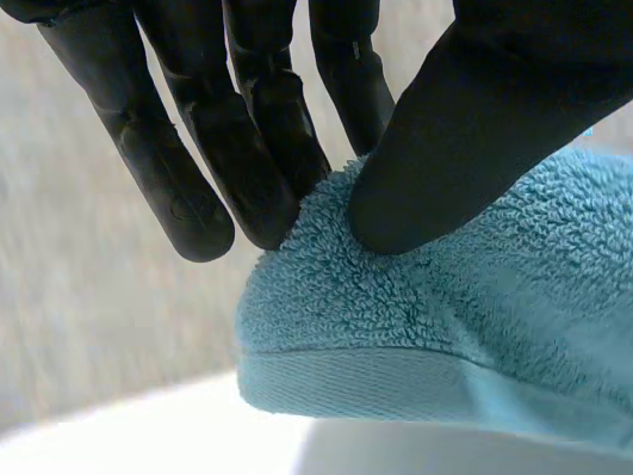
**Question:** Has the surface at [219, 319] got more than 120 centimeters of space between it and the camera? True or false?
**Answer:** False.

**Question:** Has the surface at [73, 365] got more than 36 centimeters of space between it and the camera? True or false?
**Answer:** True.

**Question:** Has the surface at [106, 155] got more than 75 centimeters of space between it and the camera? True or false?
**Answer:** False.

